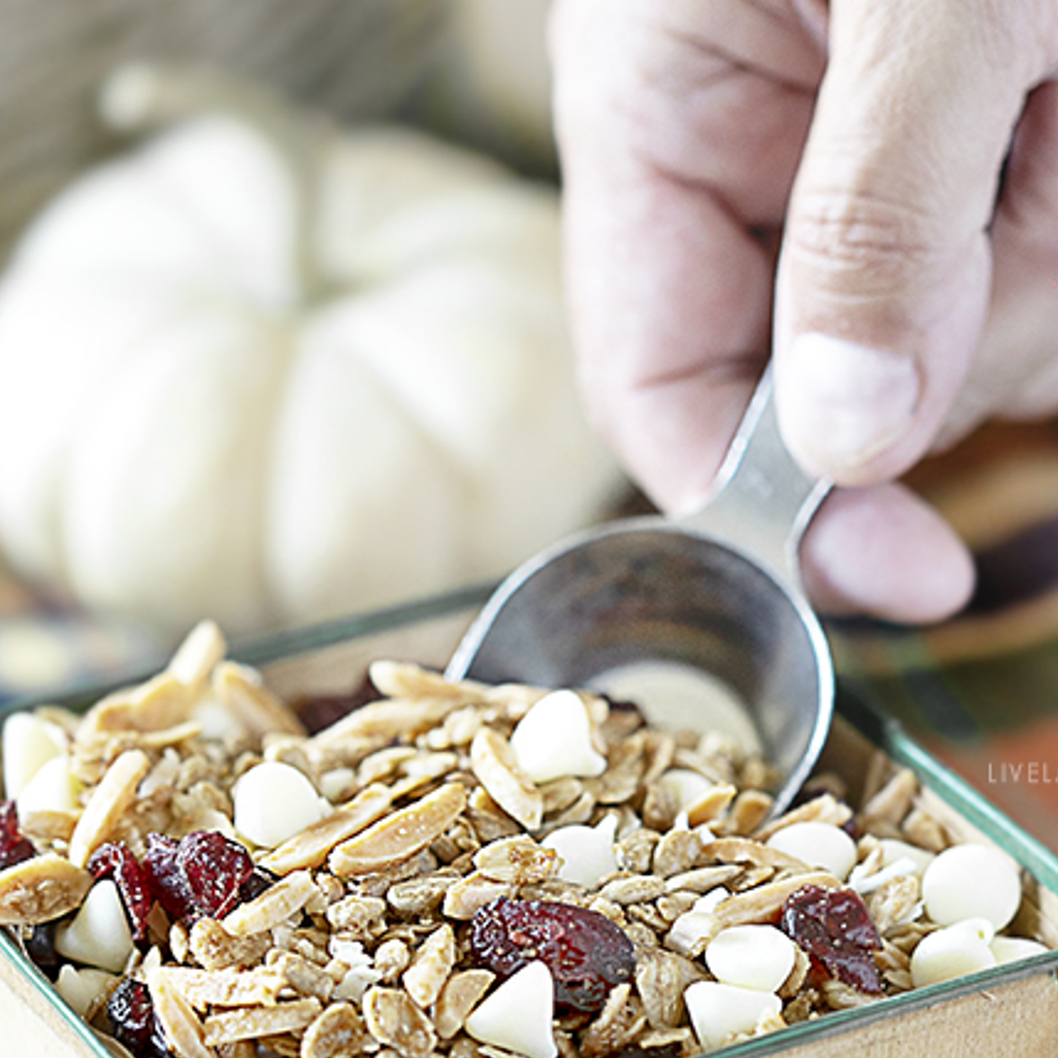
the white mini pumpkin at x=277, y=371 depth value (mm): 584
required jaw opening for the metal measuring spoon (mm): 44
the metal measuring spoon z distance from camera (mm): 467
